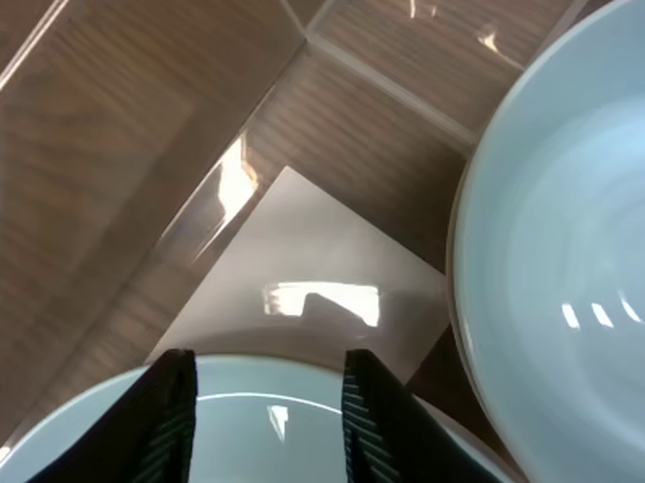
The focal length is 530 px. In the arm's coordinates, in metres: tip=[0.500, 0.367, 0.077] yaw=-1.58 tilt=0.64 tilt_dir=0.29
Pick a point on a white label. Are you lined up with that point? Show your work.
White label: at (298, 251)
Spot straight below the gripper: (312, 339)
Gap right in the image ≈ -0.004 m
Gap up in the image ≈ 0.029 m
Image right, in the arm's axes = (cos(yaw), sin(yaw)) = (cos(-1.58), sin(-1.58)) = (-0.009, -1.000)
Image up, in the arm's axes = (-sin(yaw), cos(yaw)) = (1.000, -0.009)
Move = gap right · image right + gap up · image up = -0.004 · (-0.009, -1.000) + 0.029 · (1.000, -0.009) = (0.029, 0.004) m
New position = tip + move = (0.500, 0.367) + (0.029, 0.004) = (0.529, 0.371) m
Distance to move = √(0.029² + 0.004²) = 0.029 m
Lined up (within 0.02 m)? 0.029 ≥ 0.02, so no
